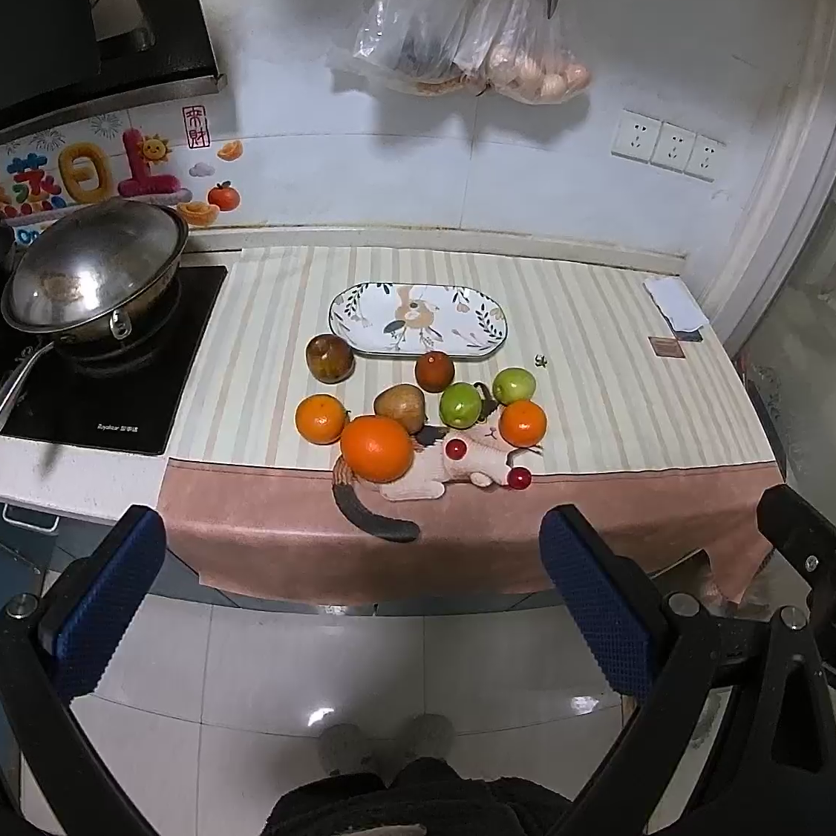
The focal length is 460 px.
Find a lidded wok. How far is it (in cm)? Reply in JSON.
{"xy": [96, 272], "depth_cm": 54.2}
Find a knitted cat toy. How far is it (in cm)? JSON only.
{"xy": [452, 468], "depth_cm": 50.2}
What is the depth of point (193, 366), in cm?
62.3
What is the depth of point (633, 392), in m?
0.574
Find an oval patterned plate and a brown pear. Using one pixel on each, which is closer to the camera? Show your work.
Oval patterned plate: at (486, 334), depth ≈ 64.8 cm
Brown pear: at (400, 408), depth ≈ 50.5 cm
Depths: 50.5 < 64.8
Answer: brown pear
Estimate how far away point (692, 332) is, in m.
0.643
